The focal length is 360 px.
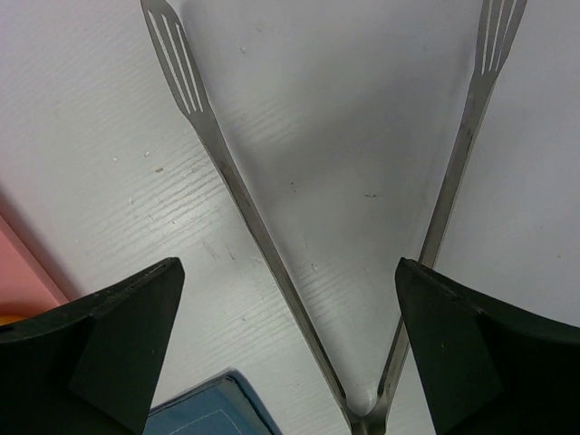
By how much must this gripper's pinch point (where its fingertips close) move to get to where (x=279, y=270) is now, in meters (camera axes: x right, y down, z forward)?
(-0.004, 0.012, 0.066)

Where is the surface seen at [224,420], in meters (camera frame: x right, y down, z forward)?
(-0.042, 0.138, 0.239)

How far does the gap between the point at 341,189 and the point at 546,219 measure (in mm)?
119

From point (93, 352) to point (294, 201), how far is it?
136mm

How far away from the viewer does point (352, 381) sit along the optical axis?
231mm

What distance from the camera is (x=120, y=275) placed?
219 mm

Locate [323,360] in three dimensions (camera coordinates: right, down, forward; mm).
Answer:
(24, 92, 228)

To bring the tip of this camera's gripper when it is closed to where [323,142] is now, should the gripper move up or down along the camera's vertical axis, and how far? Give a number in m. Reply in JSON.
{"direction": "up", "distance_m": 0.061}

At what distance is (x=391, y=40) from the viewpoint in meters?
0.182

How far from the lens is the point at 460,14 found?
17.8cm

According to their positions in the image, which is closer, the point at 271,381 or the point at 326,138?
the point at 326,138

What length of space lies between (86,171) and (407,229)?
18.8 centimetres

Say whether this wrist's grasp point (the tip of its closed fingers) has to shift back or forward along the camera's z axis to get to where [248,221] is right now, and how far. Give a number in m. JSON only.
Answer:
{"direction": "forward", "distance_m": 0.060}

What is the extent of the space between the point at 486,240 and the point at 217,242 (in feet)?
0.514

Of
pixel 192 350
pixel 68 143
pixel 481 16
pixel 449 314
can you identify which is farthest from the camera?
pixel 192 350

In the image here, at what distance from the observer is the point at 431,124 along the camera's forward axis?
19.2 cm

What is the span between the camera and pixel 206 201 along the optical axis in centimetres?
20.7

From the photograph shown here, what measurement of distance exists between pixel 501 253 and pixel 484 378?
0.495 ft

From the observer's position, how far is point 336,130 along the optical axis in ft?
0.638

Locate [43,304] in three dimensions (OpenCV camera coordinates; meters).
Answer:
(-0.152, 0.055, 0.221)

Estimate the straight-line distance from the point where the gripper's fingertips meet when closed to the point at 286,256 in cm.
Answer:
6.4

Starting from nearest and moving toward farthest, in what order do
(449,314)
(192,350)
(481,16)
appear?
(449,314), (481,16), (192,350)

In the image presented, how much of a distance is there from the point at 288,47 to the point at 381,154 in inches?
2.95

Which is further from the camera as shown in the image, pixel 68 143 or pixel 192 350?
pixel 192 350

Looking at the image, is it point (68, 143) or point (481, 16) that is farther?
point (68, 143)

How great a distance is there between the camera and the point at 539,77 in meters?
0.184

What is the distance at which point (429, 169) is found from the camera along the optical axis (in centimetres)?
19.8
